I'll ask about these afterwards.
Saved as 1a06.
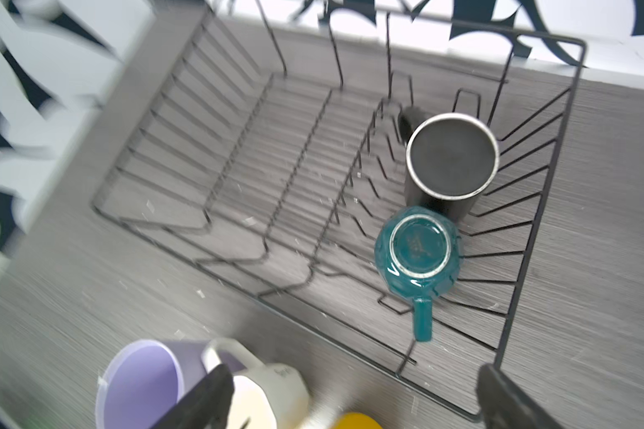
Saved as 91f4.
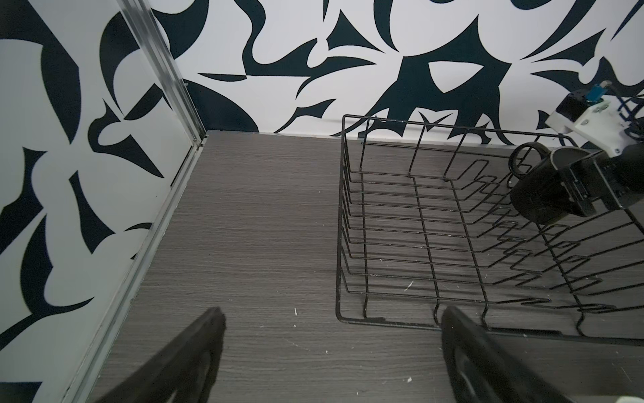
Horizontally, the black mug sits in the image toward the right.
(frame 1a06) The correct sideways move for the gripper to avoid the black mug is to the left.
